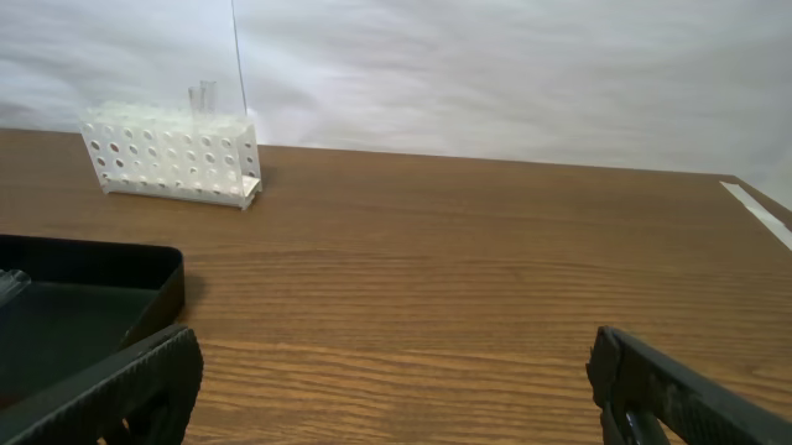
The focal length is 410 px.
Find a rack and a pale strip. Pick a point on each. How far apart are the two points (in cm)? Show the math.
Rack: at (173, 156), depth ~ 44.1 cm
Pale strip: at (756, 211), depth ~ 55.5 cm
Offset across the image ~ 74.3 cm
Depth offset = 55.5 - 44.1 = 11.4 cm
Straight-line distance = sqrt(offset across the image**2 + depth offset**2) = sqrt(74.3**2 + 11.4**2) = 75.2 cm
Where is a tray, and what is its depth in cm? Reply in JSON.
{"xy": [92, 262], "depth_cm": 33.3}
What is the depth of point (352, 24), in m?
0.539
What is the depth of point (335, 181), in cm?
54.3
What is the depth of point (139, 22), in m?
0.539
